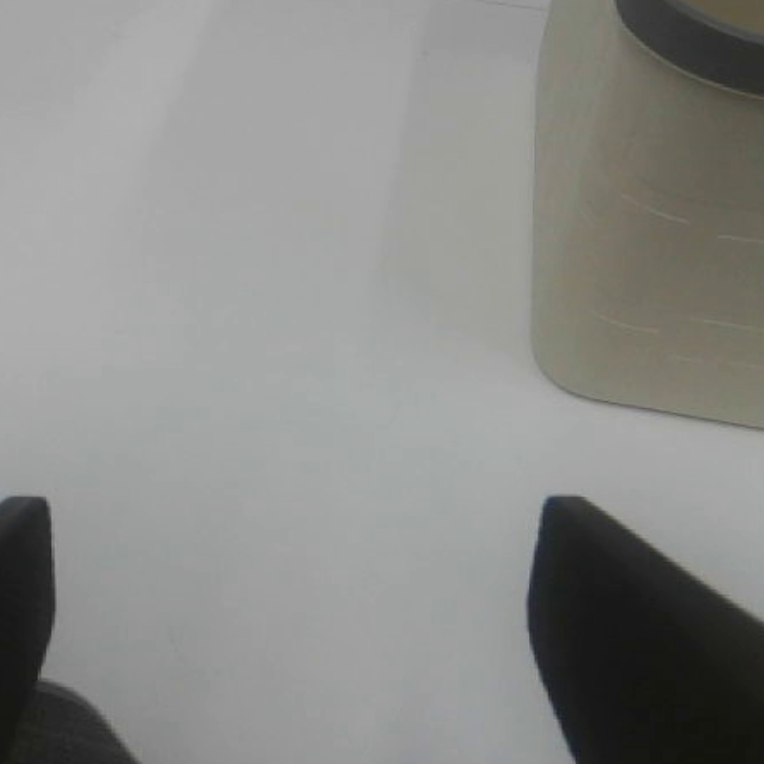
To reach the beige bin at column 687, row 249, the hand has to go right.
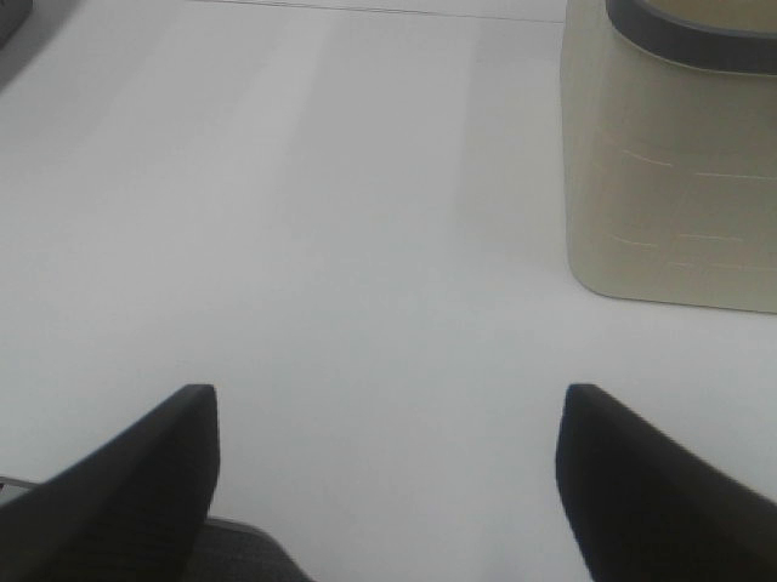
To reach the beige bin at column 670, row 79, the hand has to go right.
